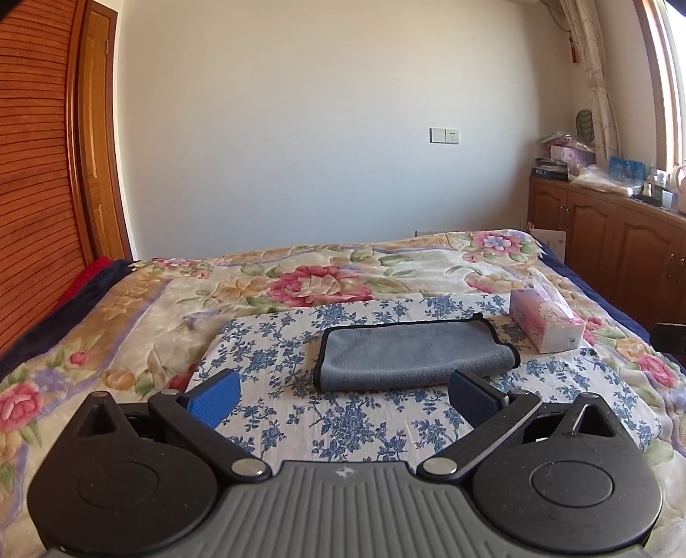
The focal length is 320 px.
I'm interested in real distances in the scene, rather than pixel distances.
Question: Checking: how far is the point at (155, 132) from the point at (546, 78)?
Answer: 2.37 m.

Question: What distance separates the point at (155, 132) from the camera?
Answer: 1.49 m.

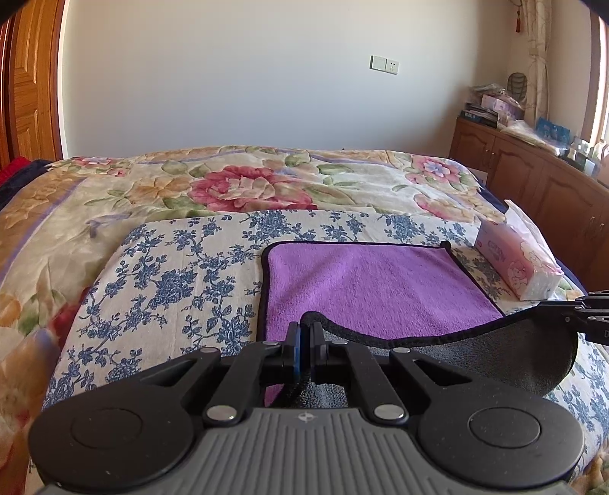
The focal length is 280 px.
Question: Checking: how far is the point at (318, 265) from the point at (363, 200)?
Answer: 0.30 m.

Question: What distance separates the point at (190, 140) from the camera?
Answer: 1.35 m.

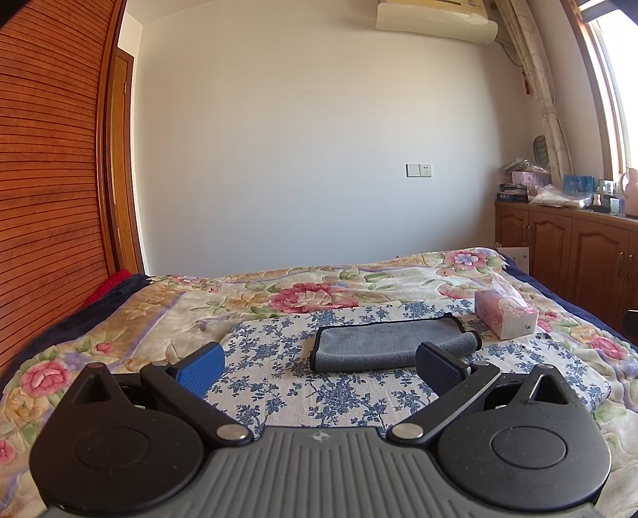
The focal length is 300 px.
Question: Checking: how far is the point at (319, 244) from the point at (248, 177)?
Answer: 0.61 m.

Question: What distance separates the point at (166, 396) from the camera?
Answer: 0.07 m.

